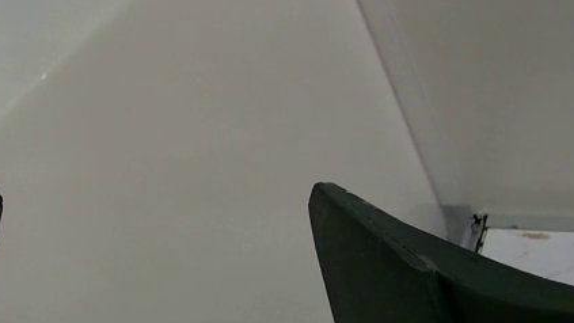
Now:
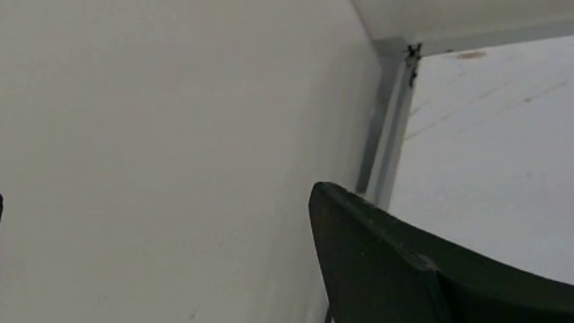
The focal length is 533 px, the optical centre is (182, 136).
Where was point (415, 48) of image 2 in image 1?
[481, 218]
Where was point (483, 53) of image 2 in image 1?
[547, 236]
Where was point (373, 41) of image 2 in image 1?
[441, 205]
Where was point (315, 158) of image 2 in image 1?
hidden
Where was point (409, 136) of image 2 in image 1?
hidden
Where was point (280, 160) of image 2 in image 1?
hidden
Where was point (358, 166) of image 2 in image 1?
hidden
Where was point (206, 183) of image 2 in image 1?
out of view
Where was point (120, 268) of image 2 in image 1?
out of view
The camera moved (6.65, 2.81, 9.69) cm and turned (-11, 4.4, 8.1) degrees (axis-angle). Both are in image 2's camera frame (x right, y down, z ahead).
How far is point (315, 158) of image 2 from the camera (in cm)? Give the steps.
In image 1: hidden, so can't triangulate
Depth by eye: about 59.8 cm
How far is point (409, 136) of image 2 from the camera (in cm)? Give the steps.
In image 1: hidden, so can't triangulate
Depth by eye: about 60.6 cm
